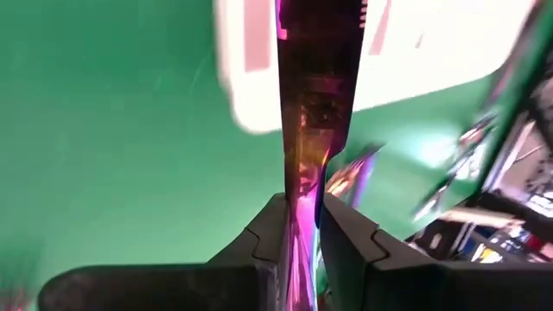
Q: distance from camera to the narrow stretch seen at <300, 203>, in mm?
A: Depth: 96 mm.
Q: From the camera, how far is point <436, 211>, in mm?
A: The depth is 573 mm.
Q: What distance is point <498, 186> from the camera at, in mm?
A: Its depth is about 652 mm.
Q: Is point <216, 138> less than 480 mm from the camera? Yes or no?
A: yes
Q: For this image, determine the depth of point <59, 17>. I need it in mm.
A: Depth: 135 mm.
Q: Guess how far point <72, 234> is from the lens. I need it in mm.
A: Around 190 mm.
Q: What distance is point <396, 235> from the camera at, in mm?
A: About 515 mm from the camera.
